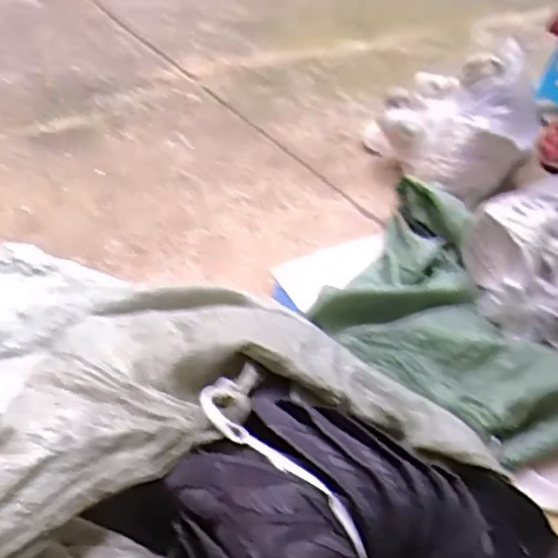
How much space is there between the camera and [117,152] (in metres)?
1.887

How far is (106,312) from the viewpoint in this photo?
1.157 meters

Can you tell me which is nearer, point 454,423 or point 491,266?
point 454,423

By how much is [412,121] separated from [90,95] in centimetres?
100.8

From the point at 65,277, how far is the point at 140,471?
0.678m

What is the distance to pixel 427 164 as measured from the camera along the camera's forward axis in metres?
1.727

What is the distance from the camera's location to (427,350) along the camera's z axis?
1.295m

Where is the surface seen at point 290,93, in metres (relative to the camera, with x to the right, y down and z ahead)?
(0.037, -0.608, 2.206)

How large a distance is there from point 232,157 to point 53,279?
77.1 centimetres

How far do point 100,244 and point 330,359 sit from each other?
71.8cm

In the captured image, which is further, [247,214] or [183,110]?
[183,110]

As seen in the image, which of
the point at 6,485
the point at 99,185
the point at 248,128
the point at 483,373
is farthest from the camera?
the point at 248,128

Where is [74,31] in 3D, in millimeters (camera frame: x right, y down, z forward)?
(-774, -939, 2565)

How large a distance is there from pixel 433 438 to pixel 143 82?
1.643 meters

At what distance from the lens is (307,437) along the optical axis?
0.764 m

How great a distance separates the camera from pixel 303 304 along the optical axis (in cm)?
138.3

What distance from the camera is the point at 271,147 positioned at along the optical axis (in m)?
2.002

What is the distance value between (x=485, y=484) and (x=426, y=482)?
0.211 m

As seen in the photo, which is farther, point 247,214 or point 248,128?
point 248,128

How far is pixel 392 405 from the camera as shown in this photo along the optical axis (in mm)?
1024

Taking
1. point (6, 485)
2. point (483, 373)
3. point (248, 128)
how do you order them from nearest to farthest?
1. point (6, 485)
2. point (483, 373)
3. point (248, 128)

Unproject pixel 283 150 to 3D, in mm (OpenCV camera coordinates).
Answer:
(12, -382, 1991)

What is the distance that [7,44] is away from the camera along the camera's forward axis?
2405 millimetres
